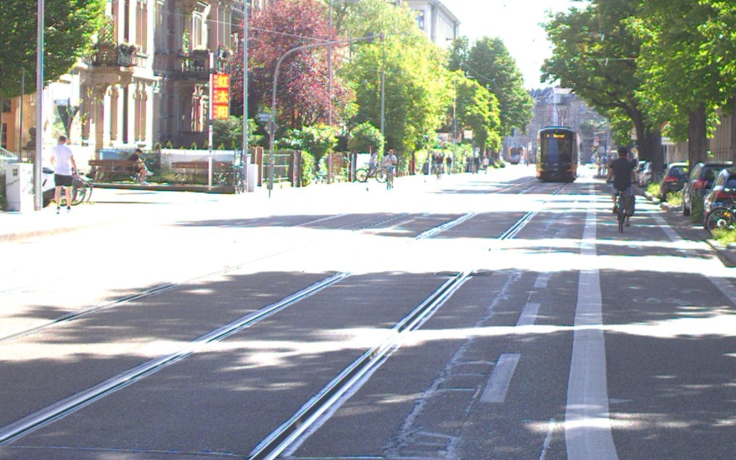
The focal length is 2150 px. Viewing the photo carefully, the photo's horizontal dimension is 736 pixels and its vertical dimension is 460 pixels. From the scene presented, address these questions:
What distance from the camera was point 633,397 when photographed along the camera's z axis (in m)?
13.0

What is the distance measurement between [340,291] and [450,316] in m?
2.74

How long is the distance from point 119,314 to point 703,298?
6.69 meters

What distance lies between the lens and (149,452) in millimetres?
10594

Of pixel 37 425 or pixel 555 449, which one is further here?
pixel 37 425

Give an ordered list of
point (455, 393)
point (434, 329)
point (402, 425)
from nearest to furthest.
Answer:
1. point (402, 425)
2. point (455, 393)
3. point (434, 329)

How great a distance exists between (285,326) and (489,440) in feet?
21.8

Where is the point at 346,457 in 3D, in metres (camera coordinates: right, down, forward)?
(-0.10, 1.09, 10.38)

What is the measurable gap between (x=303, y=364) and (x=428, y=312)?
4814 millimetres

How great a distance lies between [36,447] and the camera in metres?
10.6

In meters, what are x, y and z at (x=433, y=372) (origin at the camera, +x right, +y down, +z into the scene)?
(0.43, 0.94, 14.27)

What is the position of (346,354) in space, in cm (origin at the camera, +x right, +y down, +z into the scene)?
(-15, 88, 1548)

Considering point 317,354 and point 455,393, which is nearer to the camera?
point 455,393

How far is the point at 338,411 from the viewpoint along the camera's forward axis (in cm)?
1224

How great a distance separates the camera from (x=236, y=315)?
1880 centimetres

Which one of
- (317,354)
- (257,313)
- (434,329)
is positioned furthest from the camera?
(257,313)

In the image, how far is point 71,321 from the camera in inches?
695

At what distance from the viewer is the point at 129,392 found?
12925mm

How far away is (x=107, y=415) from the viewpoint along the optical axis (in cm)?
1194

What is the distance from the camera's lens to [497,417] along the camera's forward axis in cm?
1204

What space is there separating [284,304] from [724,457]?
9472mm

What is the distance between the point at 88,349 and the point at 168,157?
62.8m
